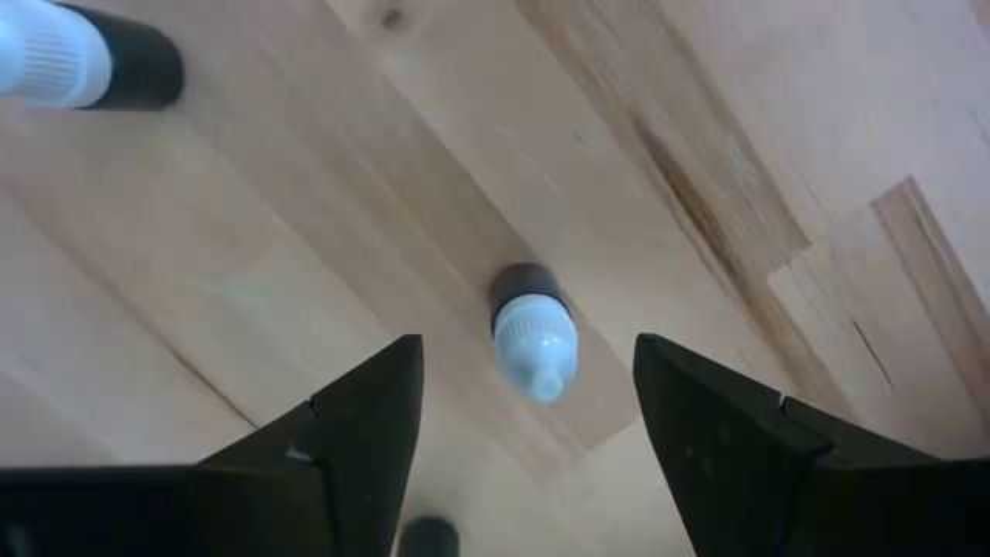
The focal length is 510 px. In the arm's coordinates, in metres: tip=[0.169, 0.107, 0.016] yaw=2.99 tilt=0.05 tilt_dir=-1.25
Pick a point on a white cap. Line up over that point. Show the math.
White cap: at (532, 334)
Where the gripper would land: (541, 362)
Error right in the image ≈ -0.003 m
Error up in the image ≈ 0.011 m
Image right, in the arm's axes = (cos(yaw), sin(yaw)) = (cos(2.99), sin(2.99)) = (-0.989, 0.151)
Image up, in the arm's axes = (-sin(yaw), cos(yaw)) = (-0.151, -0.989)
Move = error right × image right + error up × image up = -0.003 × (-0.989, 0.151) + 0.011 × (-0.151, -0.989) = (0.001, -0.011) m
New position = tip + move = (0.169, 0.107) + (0.001, -0.011) = (0.170, 0.096) m
Distance to move = √(0.001² + (-0.011)²) = 0.011 m
Lined up before the move (within 0.02 m)? 0.011 < 0.02, so yes
